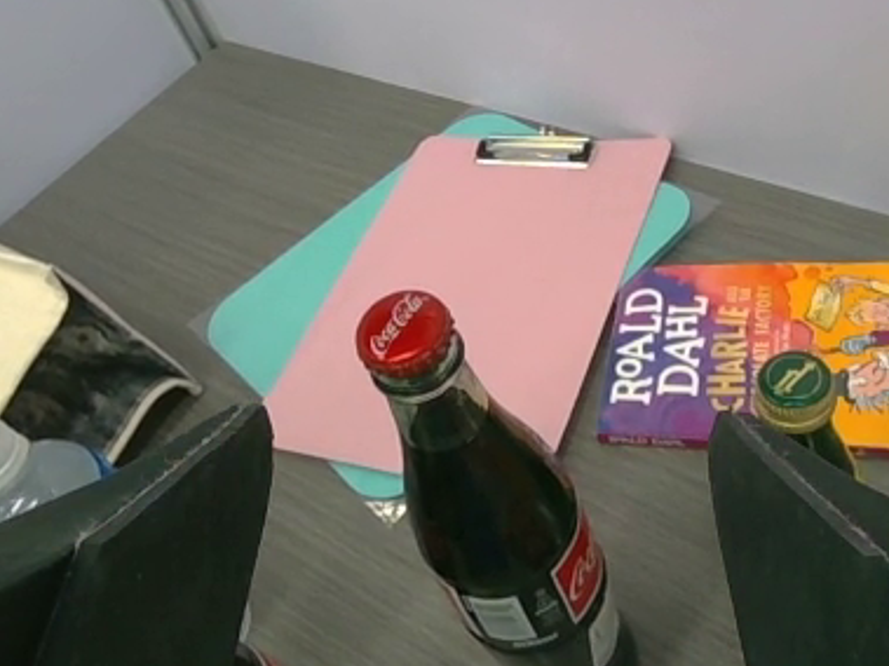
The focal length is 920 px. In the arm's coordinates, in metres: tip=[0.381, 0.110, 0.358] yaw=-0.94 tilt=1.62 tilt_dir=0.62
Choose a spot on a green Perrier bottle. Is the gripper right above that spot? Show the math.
Green Perrier bottle: at (796, 385)
Spot straight below the gripper: below the image
Offset right in the image ~ 0.073 m
Offset up in the image ~ 0.113 m
Image right, in the arm's axes = (cos(yaw), sin(yaw)) = (cos(-0.94), sin(-0.94)) = (0.590, -0.808)
Image up, in the arm's axes = (-sin(yaw), cos(yaw)) = (0.808, 0.590)
Move = offset right * image right + offset up * image up = 0.073 * (0.590, -0.808) + 0.113 * (0.808, 0.590) = (0.134, 0.008) m
Goal = tip + move = (0.381, 0.110) + (0.134, 0.008) = (0.515, 0.118) m
Length of the move = sqrt(0.134**2 + 0.008**2) = 0.134 m
Lined up (within 0.02 m)? 0.134 >= 0.02, so no
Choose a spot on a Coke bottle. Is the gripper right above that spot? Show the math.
Coke bottle: at (510, 549)
Spot straight below the gripper: below the image
Offset right in the image ~ -0.031 m
Offset up in the image ~ 0.065 m
Image right, in the arm's axes = (cos(yaw), sin(yaw)) = (cos(-0.94), sin(-0.94)) = (0.590, -0.808)
Image up, in the arm's axes = (-sin(yaw), cos(yaw)) = (0.808, 0.590)
Move = offset right * image right + offset up * image up = -0.031 * (0.590, -0.808) + 0.065 * (0.808, 0.590) = (0.034, 0.063) m
Goal = tip + move = (0.381, 0.110) + (0.034, 0.063) = (0.415, 0.173) m
Length of the move = sqrt(0.034**2 + 0.063**2) = 0.072 m
Lined up (within 0.02 m)? 0.072 >= 0.02, so no
